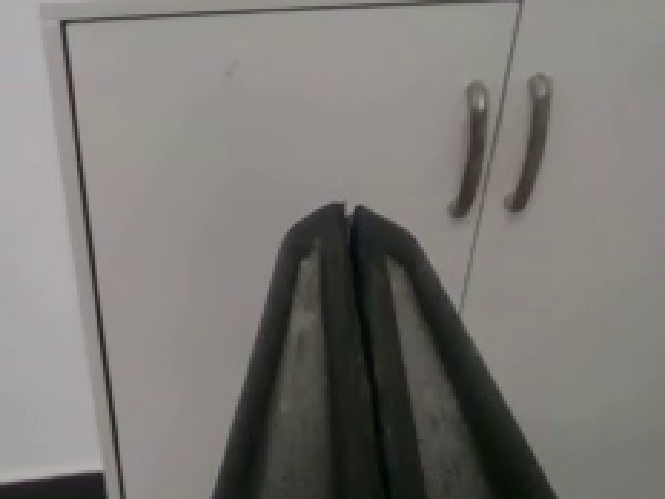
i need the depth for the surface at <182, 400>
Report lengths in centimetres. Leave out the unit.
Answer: 73.5
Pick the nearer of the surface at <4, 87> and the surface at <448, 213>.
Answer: surface at <448, 213>
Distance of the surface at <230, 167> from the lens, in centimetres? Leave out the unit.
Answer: 61.3
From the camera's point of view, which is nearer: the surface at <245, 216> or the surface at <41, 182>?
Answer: surface at <245, 216>
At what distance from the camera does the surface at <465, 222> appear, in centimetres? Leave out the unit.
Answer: 69.6
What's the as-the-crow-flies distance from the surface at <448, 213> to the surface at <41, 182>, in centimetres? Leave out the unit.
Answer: 46.2
